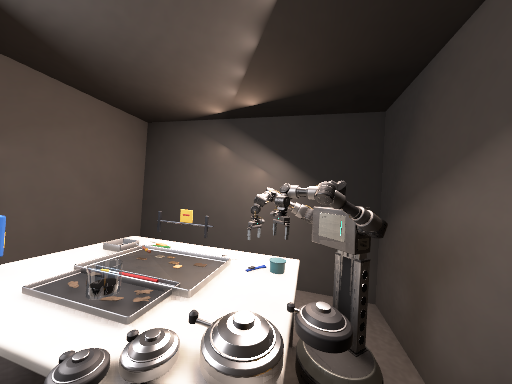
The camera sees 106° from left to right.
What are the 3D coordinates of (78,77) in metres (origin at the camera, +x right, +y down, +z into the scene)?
(-1.986, -1.281, 2.164)

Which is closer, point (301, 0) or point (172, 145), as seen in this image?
point (301, 0)

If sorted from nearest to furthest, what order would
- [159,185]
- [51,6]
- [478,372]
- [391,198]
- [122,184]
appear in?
[478,372] → [51,6] → [391,198] → [122,184] → [159,185]

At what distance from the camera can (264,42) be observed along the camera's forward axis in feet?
4.935

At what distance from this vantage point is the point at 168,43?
5.171 ft

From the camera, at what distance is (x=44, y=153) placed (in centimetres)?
217.9

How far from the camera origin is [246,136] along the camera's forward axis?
9.891 ft

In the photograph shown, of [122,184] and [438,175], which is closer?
[438,175]

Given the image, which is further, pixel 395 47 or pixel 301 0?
pixel 395 47

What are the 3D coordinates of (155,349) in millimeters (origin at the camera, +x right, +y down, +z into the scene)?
(-312, 489, 601)

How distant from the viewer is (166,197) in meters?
3.368

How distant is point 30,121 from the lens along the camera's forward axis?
2.057m

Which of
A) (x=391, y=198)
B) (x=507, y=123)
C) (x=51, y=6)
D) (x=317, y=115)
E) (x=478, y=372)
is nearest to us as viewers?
(x=507, y=123)

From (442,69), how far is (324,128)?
1.344 meters

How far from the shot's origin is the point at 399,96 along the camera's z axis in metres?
2.141

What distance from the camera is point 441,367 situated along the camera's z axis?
1274 millimetres

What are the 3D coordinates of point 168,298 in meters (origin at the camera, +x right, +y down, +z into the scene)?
(-0.453, 0.552, 1.002)

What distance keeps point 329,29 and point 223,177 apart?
2220mm

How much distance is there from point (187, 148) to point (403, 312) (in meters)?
3.475

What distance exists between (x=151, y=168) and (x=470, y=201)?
393.3cm

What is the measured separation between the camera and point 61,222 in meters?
2.366

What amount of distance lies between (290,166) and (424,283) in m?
1.888

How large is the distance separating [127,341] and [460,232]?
5.845ft
